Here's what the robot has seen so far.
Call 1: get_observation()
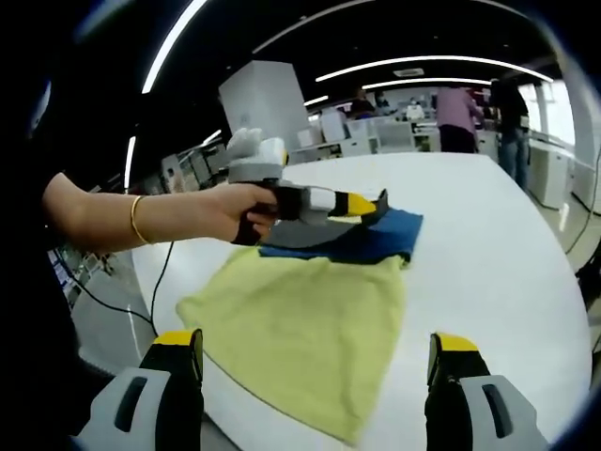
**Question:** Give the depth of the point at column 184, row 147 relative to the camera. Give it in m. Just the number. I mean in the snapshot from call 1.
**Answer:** 3.998

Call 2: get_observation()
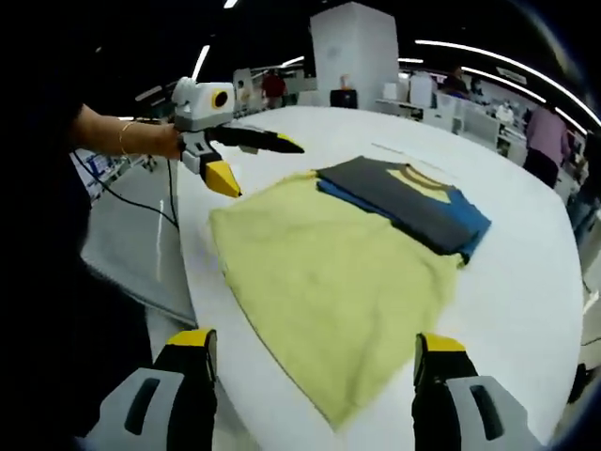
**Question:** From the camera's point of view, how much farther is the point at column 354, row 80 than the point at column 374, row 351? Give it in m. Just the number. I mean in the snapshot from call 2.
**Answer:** 1.955

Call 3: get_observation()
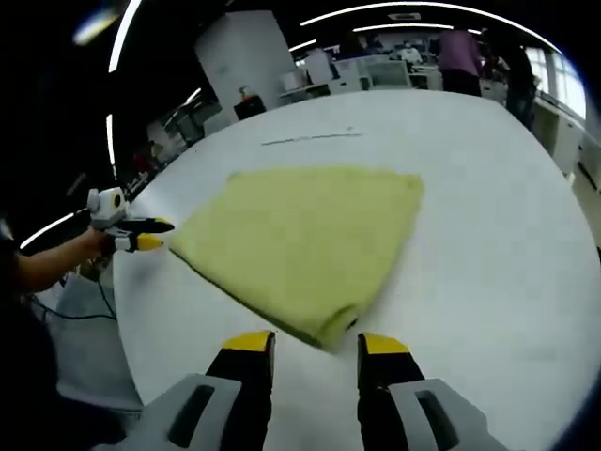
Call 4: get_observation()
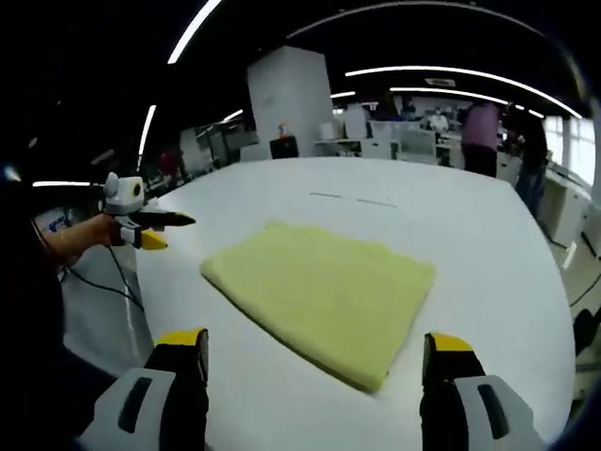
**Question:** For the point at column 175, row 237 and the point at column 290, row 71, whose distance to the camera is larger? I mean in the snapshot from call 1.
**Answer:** point at column 290, row 71

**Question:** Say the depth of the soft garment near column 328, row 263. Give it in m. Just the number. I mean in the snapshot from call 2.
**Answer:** 0.235

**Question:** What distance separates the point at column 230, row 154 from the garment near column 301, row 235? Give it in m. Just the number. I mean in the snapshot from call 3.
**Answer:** 0.528

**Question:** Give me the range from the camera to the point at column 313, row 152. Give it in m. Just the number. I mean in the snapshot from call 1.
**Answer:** 3.168

